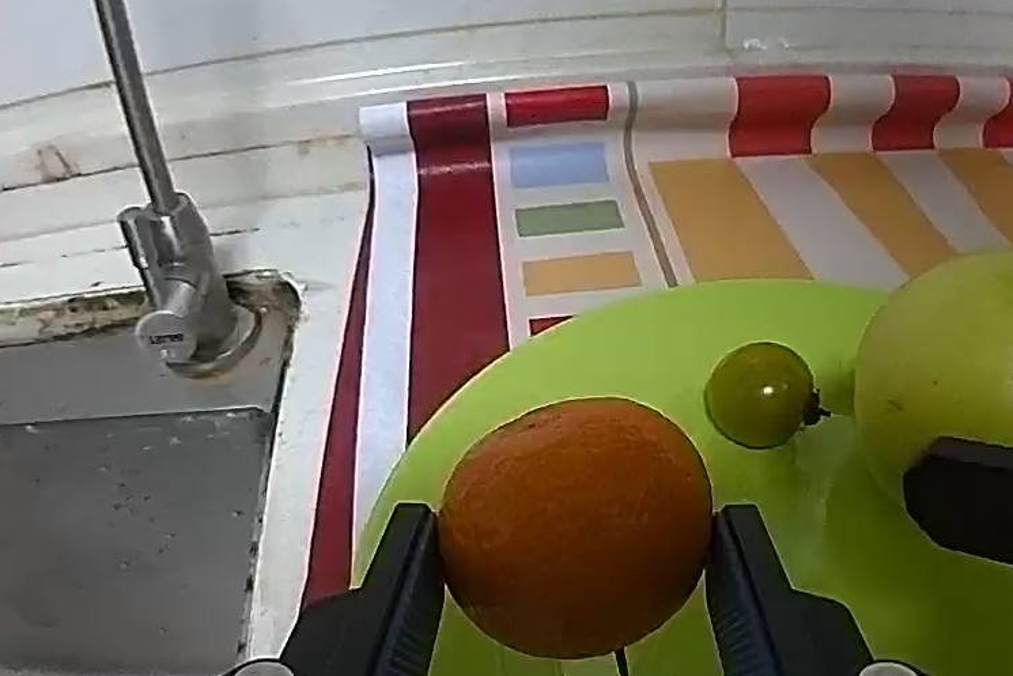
**If this photo were flipped top-to-bottom, which side of the tap would the small green fruit @ (762, 393) be on: right or left?**
right

**Split the photo with one vertical cut so the tap and the small green fruit @ (762, 393) land in different parts: is the small green fruit @ (762, 393) in the left or right part?**
right

**If the photo is trimmed a little at a time from the top, which of the tap or the small green fruit @ (762, 393) gets cut off first?**
the tap

